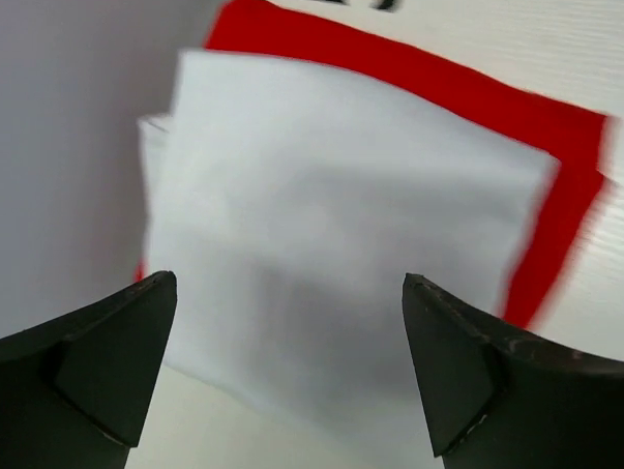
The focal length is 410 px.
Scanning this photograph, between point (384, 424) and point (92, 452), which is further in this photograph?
point (384, 424)

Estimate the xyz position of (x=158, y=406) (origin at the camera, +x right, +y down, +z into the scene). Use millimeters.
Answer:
(-127, 143, 331)

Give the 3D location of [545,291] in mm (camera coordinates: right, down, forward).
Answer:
(131, 32, 229)

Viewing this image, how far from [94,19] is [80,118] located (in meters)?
0.059

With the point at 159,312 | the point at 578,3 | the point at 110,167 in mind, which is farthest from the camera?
the point at 110,167

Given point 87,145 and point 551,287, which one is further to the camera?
point 87,145

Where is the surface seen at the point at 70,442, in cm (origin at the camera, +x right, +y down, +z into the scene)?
(-5.1, 4.4, 8.3)

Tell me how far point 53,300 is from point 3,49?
6.48 inches

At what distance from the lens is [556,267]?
225 mm

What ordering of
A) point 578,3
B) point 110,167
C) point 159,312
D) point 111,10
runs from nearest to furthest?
point 159,312
point 578,3
point 111,10
point 110,167

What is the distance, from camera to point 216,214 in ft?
0.856

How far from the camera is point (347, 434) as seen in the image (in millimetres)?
257

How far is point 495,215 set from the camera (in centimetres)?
21.3

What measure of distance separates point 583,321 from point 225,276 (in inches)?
8.41

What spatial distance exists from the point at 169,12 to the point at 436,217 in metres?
0.232

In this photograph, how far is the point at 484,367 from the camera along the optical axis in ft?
0.270

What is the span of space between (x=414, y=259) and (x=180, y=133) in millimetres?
169

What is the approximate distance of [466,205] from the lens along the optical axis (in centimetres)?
21.6

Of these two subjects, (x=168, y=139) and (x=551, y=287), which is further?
(x=168, y=139)

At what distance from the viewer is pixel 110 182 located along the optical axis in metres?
0.289

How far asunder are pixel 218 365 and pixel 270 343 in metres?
0.045

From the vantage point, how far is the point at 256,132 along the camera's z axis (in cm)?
24.7

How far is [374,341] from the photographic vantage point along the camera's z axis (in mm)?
238
